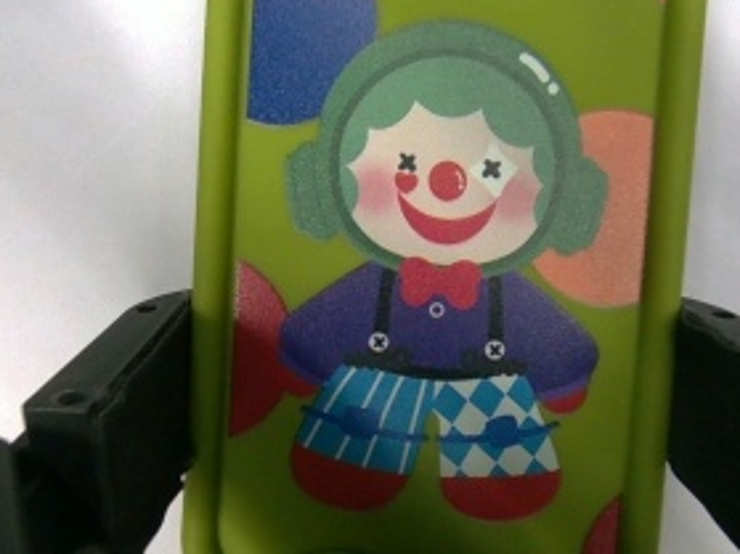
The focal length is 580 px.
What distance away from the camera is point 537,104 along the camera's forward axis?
2.98 inches

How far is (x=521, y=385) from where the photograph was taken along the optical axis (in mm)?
77

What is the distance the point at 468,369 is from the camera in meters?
0.077

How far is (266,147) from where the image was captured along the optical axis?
76mm

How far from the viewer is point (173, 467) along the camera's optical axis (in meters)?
0.075

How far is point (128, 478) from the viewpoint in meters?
0.062

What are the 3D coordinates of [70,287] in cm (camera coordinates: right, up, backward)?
(-5.4, -0.2, -10.4)

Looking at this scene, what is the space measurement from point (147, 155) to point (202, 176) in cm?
3.2

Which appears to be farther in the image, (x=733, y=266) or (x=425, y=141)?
(x=733, y=266)

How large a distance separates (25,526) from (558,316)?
63mm

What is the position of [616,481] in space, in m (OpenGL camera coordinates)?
(0.033, -0.027, -0.077)

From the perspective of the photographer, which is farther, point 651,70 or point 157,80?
point 157,80

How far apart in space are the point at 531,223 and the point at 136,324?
0.053 m

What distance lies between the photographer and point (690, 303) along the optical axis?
0.263 ft

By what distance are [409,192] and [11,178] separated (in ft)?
0.246

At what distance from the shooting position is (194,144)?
102mm

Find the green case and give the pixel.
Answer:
(441, 290)
